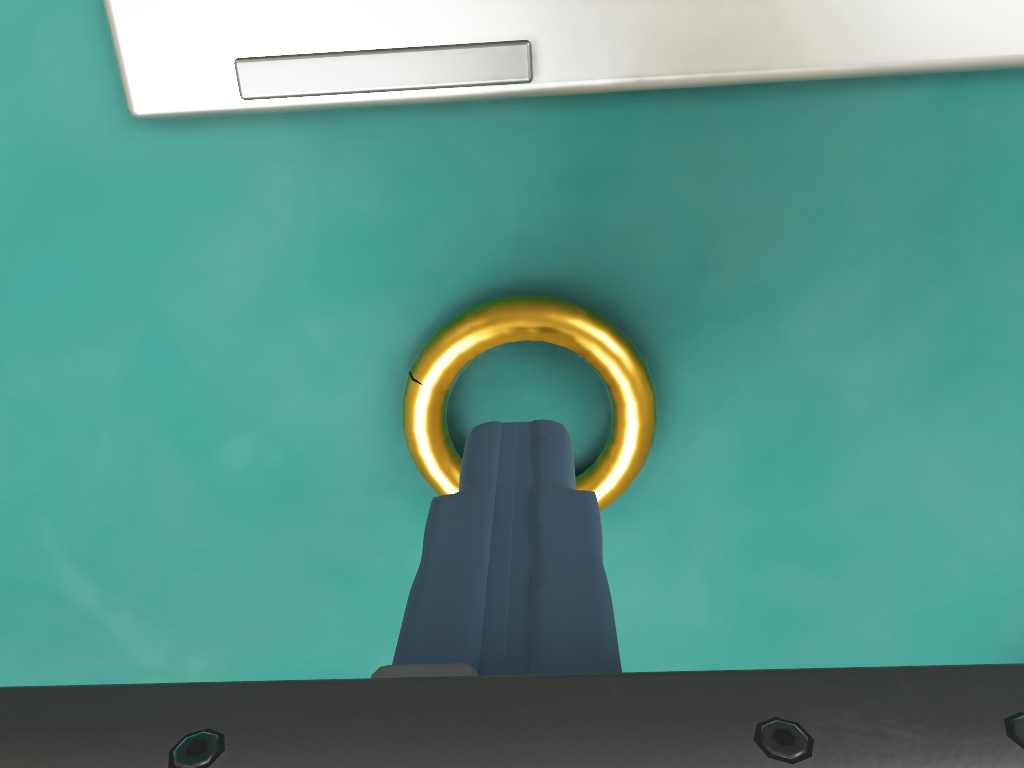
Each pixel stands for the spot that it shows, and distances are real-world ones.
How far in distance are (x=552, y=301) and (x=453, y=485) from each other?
0.05 meters

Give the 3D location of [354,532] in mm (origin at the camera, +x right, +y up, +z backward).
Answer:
(-42, -40, -209)

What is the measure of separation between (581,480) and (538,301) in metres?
0.05

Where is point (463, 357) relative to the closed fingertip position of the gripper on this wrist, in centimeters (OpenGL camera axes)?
(-1.3, 2.3, -1.5)

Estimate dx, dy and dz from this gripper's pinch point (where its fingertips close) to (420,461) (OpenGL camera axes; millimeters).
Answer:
(-24, -2, -25)

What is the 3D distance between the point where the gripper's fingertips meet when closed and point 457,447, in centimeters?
3.8

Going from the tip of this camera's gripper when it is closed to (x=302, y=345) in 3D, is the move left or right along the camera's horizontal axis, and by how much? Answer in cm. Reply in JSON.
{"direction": "left", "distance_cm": 5.2}

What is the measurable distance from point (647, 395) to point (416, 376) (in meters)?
0.05

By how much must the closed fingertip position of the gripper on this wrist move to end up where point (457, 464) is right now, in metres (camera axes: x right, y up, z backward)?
(-0.015, -0.003, -0.028)

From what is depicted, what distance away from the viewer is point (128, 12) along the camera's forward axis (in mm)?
156

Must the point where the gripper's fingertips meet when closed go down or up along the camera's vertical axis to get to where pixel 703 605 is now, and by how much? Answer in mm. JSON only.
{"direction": "down", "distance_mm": 44}

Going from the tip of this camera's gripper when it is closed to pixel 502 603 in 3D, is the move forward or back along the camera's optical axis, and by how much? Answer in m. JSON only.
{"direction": "back", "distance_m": 0.058}

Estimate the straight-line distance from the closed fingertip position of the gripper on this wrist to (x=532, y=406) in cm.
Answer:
3.2

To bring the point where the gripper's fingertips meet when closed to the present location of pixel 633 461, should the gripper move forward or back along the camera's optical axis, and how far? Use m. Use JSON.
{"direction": "forward", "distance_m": 0.023}

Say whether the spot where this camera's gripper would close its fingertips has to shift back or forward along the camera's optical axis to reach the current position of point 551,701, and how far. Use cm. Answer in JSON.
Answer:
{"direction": "back", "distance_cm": 9.2}

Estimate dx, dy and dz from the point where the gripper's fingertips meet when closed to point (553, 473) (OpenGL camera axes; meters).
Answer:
(0.006, 0.001, 0.026)

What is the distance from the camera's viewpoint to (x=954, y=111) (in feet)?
0.54

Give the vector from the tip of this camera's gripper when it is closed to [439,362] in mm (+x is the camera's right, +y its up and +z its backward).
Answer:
(-18, 21, -15)

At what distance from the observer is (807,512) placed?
0.20 metres

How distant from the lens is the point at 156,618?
0.22 m
